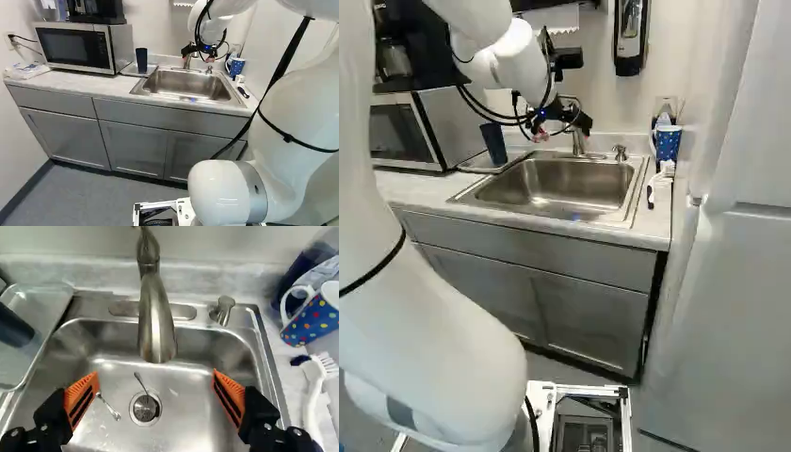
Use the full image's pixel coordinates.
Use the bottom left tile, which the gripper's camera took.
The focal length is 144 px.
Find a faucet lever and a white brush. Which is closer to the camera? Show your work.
Faucet lever: pixel (148, 249), depth ≈ 26.4 cm
White brush: pixel (312, 392), depth ≈ 30.9 cm
Depths: 26.4 < 30.9
Answer: faucet lever
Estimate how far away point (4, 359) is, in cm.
36.6
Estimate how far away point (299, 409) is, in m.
0.296
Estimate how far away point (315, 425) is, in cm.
27.5
